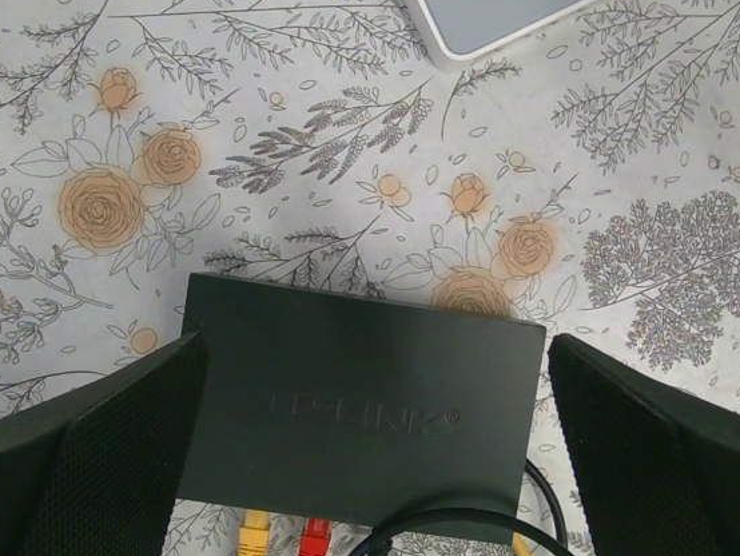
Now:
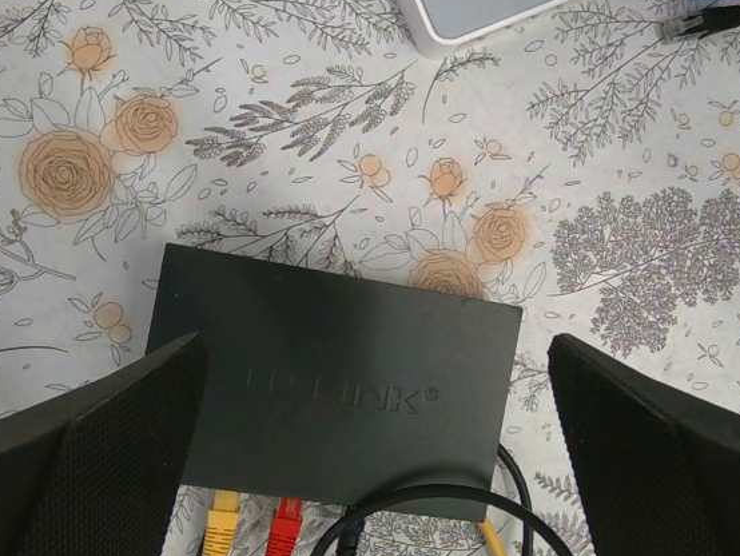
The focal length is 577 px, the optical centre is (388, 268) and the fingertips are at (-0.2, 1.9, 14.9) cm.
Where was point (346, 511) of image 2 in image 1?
[373, 530]
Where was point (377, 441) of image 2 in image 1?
[400, 464]
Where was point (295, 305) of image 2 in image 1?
[315, 329]
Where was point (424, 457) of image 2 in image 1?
[448, 479]
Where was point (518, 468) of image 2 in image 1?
[551, 487]
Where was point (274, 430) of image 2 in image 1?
[297, 452]
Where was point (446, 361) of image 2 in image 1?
[469, 382]
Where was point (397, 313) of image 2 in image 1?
[417, 335]
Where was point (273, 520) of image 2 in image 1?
[302, 537]
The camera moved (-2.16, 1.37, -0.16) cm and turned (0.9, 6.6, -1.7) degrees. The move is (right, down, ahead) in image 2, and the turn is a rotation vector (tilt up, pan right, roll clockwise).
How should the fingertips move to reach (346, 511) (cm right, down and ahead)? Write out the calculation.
In image 1: (373, 530)
Lens distortion: small
Corrected for the turn = (373, 530) rotated by (-0.9, -6.6, 1.7) degrees = (298, 542)
Shift in x = 298 − 346 = -48 px
Pixels from centre = 298 − 388 = -90 px
Depth = (focal length × move right − pixels from centre × move ahead) / shift = (577 × (-2.16) − (-90) × (-0.16)) / (-48) = (-1246.32 − 14.4) / (-48) = -1260.72 / (-48) = 26.3 cm
Right of the camera = (x − centre x) × depth / focal length = (346 − 388) × 26.3 / 577 = -1.9 cm
Down from the camera = (y − centre y) × depth / focal length = (511 − 268) × 26.3 / 577 = 11.1 cm
Offset = (right, down, depth) − fingertips = (-1.9, 11.1, 26.3) − (-0.2, 1.9, 14.9) = (-1.7, 9.2, 11.4) cm
Between the fingers? no
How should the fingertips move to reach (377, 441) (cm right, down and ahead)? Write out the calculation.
In image 1: (400, 464)
Lens distortion: small
Corrected for the turn = (400, 464) rotated by (-0.9, -6.6, 1.7) degrees = (327, 474)
Shift in x = 327 − 377 = -50 px
Pixels from centre = 327 − 388 = -61 px
Depth = (focal length × move right − pixels from centre × move ahead) / shift = (577 × (-2.16) − (-61) × (-0.16)) / (-50) = (-1246.32 − 9.76) / (-50) = -1256.08 / (-50) = 25.1 cm
Right of the camera = (x − centre x) × depth / focal length = (377 − 388) × 25.1 / 577 = -0.5 cm
Down from the camera = (y − centre y) × depth / focal length = (441 − 268) × 25.1 / 577 = 7.5 cm
Offset = (right, down, depth) − fingertips = (-0.5, 7.5, 25.1) − (-0.2, 1.9, 14.9) = (-0.3, 5.6, 10.2) cm
Between the fingers? no
